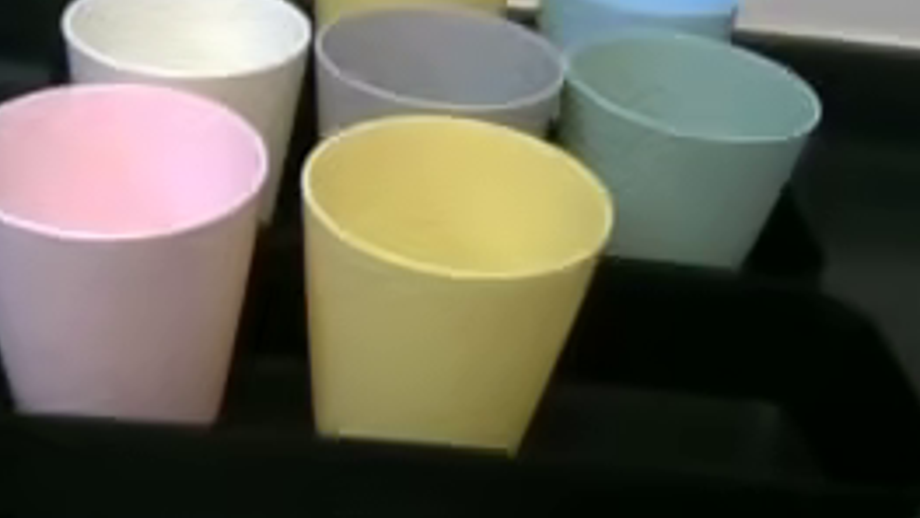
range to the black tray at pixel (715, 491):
10.6 inches
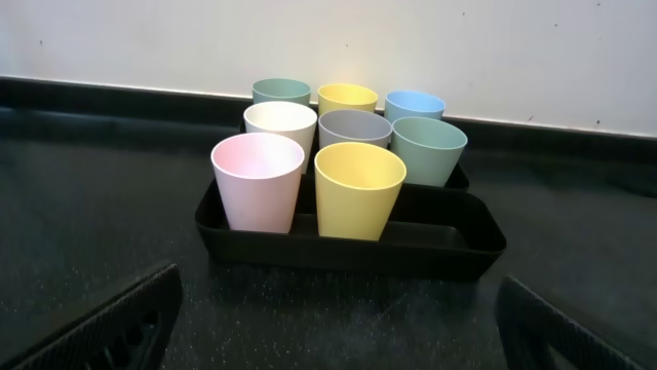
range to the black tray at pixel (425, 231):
13.7 inches
